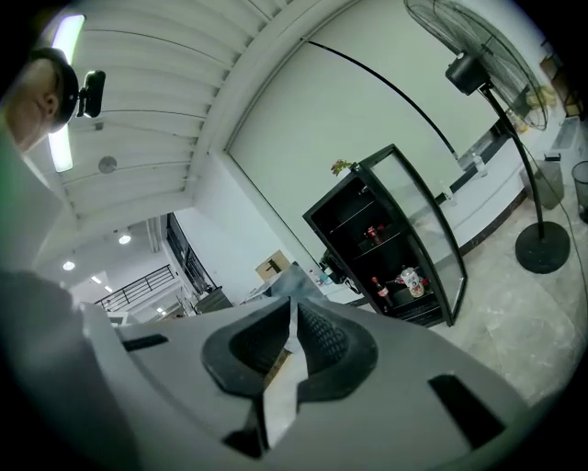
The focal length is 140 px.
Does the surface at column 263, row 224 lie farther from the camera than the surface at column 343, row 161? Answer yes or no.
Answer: yes
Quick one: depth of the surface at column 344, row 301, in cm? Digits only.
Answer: 136.9
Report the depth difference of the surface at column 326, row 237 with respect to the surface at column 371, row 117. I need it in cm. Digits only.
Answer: -14.4
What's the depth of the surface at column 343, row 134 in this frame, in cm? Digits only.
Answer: 105.1
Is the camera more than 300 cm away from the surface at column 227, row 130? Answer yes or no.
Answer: no
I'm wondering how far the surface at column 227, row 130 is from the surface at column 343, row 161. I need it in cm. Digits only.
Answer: 169.7
